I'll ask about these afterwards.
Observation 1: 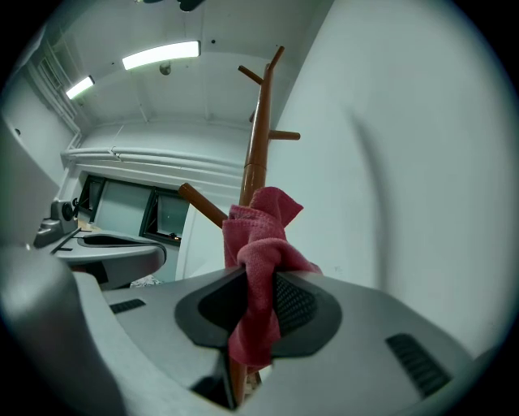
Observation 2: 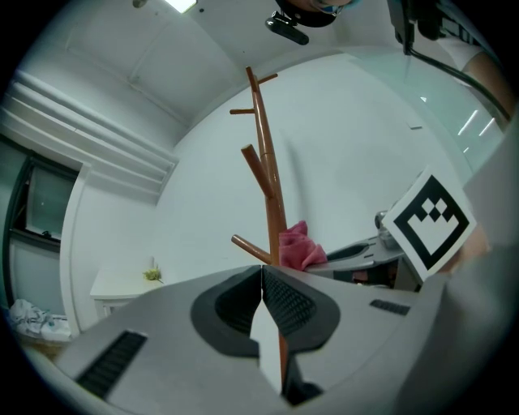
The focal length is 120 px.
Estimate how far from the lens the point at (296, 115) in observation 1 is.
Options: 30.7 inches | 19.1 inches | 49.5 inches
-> 30.7 inches
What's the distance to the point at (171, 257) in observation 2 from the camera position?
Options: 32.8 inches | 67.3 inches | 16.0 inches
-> 32.8 inches
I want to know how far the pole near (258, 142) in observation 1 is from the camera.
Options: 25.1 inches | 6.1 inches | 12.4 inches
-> 6.1 inches
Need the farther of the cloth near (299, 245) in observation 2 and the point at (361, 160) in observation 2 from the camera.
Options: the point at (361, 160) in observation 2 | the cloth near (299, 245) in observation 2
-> the point at (361, 160) in observation 2
